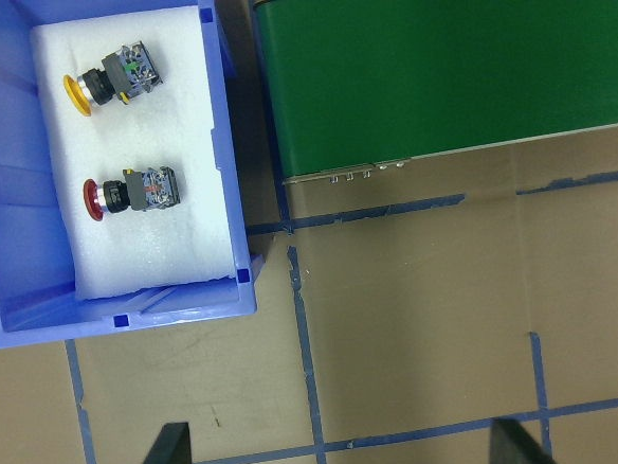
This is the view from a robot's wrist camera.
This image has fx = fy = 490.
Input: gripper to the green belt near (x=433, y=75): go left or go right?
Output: right
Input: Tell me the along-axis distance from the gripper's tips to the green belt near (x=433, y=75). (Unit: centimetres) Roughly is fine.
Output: 28 centimetres
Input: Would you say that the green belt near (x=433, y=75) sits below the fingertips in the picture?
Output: no
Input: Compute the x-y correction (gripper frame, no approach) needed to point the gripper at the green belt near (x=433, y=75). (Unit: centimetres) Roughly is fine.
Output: right 10 centimetres, up 18 centimetres
